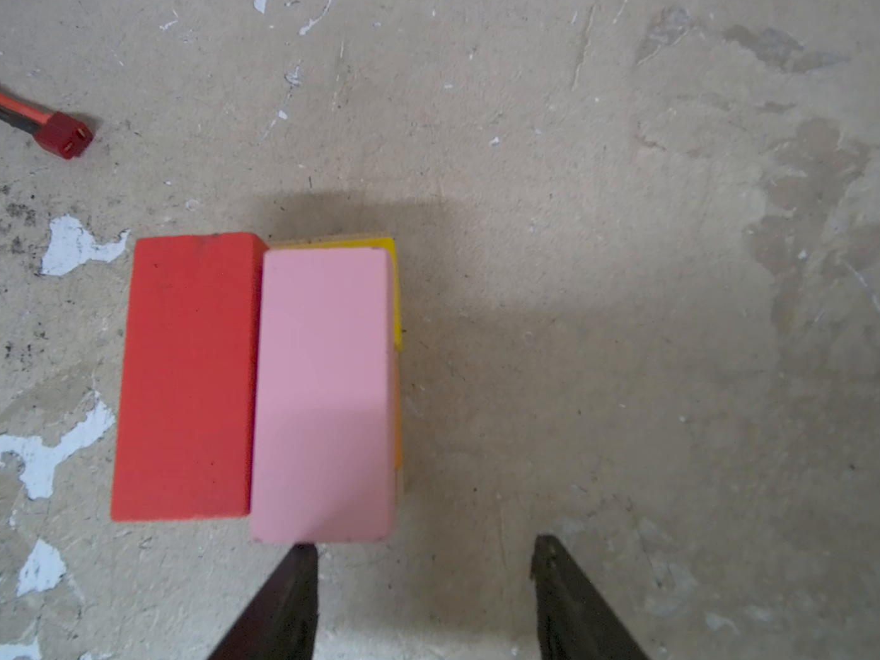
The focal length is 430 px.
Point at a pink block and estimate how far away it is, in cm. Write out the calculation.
Pixel: (326, 350)
Edges: (256, 395), (392, 396)
Apparent size = √((392 - 256)² + (396 - 395)²) = 136 px
Actual size ≈ 3.0 cm
Distance from the camera = focal length × actual size / apparent size = 430 × 3.0 / 136 = 9.5 cm
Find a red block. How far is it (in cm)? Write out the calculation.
Pixel: (183, 463)
Edges: (123, 373), (254, 381)
Apparent size = √((254 - 123)² + (381 - 373)²) = 131 px
Actual size ≈ 3.0 cm
Distance from the camera = focal length × actual size / apparent size = 430 × 3.0 / 131 = 9.8 cm
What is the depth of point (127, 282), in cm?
14.7
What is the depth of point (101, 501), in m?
0.133
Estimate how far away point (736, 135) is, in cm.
14.9
